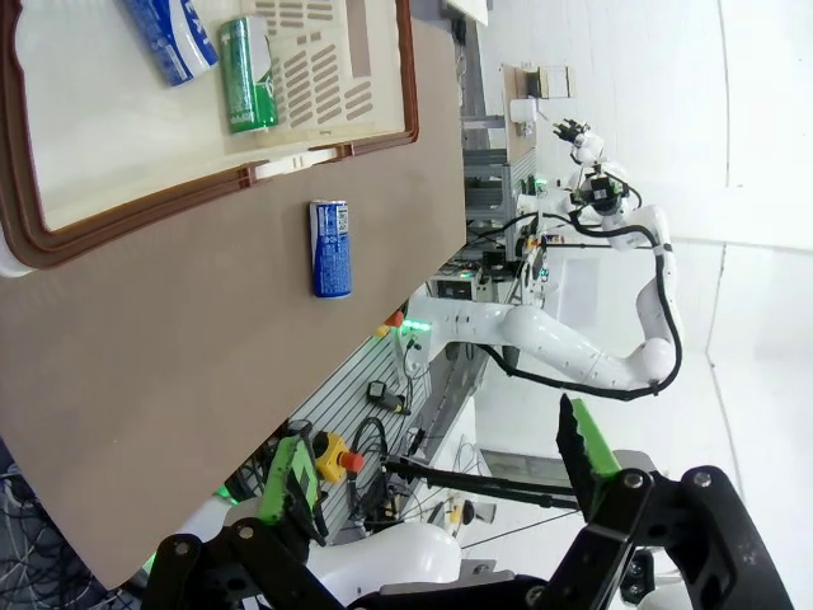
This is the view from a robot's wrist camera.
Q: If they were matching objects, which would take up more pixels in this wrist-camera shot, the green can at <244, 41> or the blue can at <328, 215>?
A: the green can
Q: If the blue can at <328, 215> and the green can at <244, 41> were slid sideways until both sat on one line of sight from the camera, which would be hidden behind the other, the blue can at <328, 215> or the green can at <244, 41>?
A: the blue can
